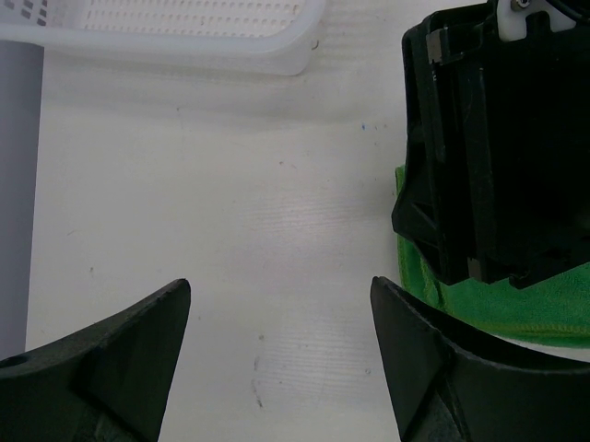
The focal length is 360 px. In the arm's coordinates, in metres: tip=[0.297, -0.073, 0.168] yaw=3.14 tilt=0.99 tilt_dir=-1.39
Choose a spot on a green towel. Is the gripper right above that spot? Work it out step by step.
Green towel: at (548, 313)
Spot straight below the gripper: (340, 276)
Offset right in the picture ~ 0.146 m
Offset up in the picture ~ -0.026 m
Picture right, in the arm's axes = (cos(yaw), sin(yaw)) = (cos(3.14), sin(3.14)) = (-1.000, 0.002)
Picture up, in the arm's axes = (-sin(yaw), cos(yaw)) = (-0.002, -1.000)
Move = offset right * picture right + offset up * picture up = 0.146 * (-1.000, 0.002) + (-0.026) * (-0.002, -1.000) = (-0.146, 0.026) m
Target = tip + move = (0.297, -0.073) + (-0.146, 0.026) = (0.151, -0.047) m
Distance to move = sqrt((-0.146)**2 + 0.026**2) = 0.148 m
Lined up (within 0.02 m)? 0.148 >= 0.02, so no
